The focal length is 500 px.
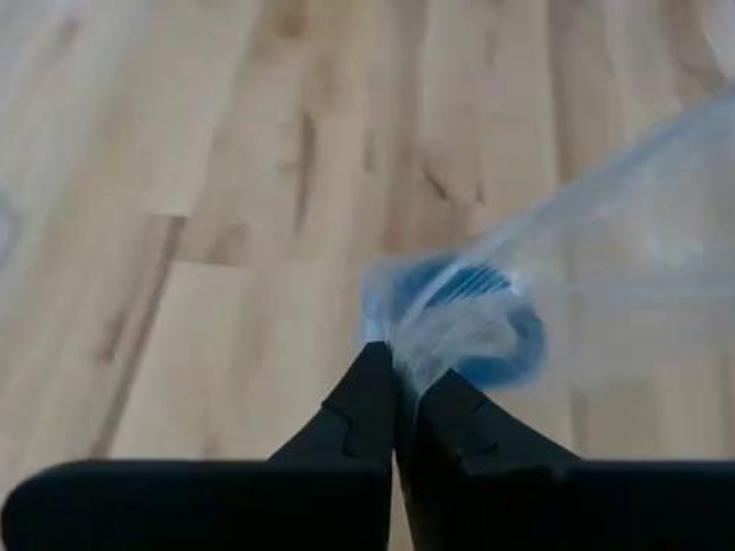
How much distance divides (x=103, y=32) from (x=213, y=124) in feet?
0.473

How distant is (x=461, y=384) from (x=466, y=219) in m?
0.229

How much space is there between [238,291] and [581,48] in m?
0.303

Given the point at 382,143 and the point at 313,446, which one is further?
the point at 382,143

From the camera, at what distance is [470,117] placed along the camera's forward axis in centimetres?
33.8

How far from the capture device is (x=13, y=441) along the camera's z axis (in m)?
0.236

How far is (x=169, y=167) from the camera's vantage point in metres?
0.317

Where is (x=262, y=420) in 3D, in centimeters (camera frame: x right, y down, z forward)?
(-5.3, 7.2, 24.4)

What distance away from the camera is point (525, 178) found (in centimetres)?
31.5

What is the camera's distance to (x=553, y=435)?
9.53 inches

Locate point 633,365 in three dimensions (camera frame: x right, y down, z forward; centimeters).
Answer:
(13.5, 4.6, 25.9)

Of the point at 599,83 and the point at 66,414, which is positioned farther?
the point at 599,83

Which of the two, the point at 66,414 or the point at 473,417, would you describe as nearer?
the point at 473,417

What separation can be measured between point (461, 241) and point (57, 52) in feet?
1.121

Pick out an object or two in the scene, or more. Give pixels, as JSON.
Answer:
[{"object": "roll", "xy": [466, 325]}, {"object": "clear plastic bag", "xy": [611, 247]}]

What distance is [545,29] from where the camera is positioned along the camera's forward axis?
1.248 feet

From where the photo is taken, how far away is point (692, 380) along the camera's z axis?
0.256 metres

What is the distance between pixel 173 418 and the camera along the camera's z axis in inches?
9.58
